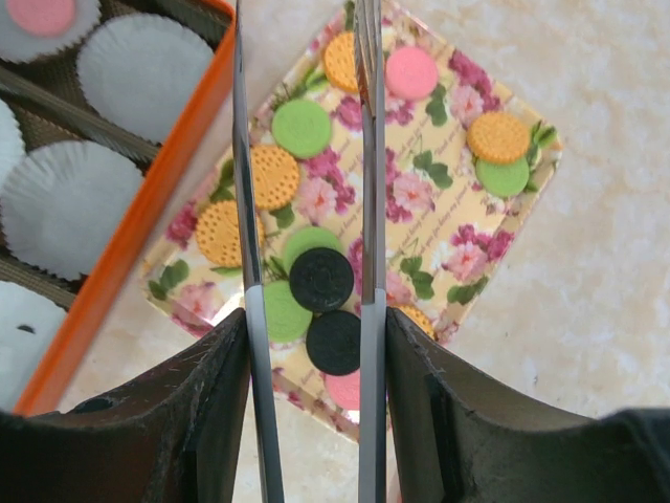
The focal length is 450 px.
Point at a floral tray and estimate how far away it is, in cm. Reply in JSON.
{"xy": [458, 257], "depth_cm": 35.9}
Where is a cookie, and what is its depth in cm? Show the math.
Pixel: (321, 279)
Opposite edges: (291, 289), (352, 269)
Span in the image = √((352 - 291)² + (289 - 269)²) = 64 px
Actual span ≈ 4.5 cm
Depth = focal length · actual span / span in the image = 450 · 4.5 / 64 = 31.6 cm
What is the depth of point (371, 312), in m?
0.133
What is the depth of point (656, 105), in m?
0.409
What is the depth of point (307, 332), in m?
0.322
